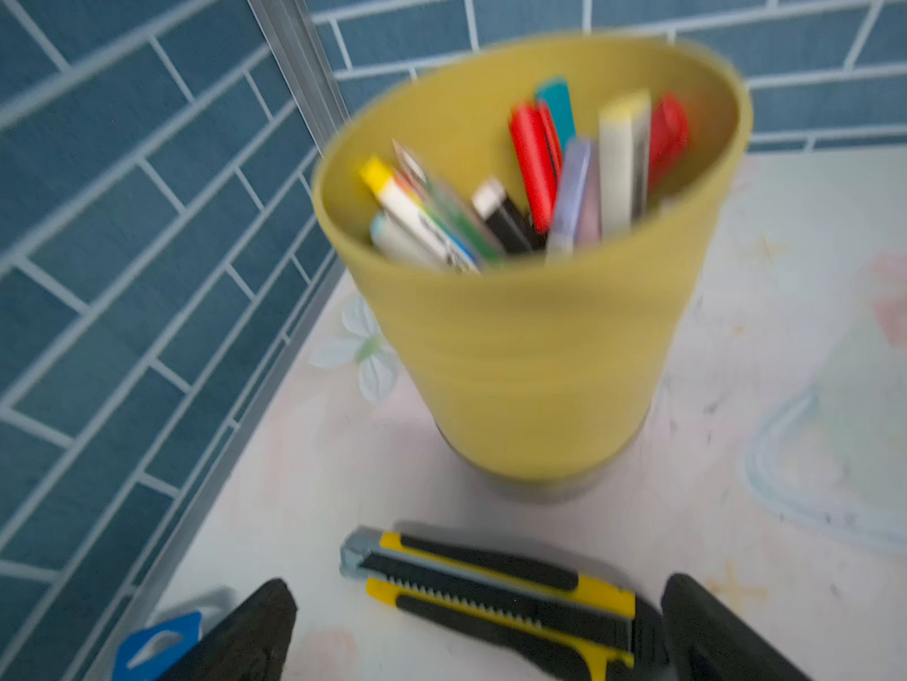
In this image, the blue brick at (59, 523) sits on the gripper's left.
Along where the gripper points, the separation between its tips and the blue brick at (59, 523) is 10.2cm.
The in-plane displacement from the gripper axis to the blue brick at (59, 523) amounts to 25.2cm left and 9.6cm down.
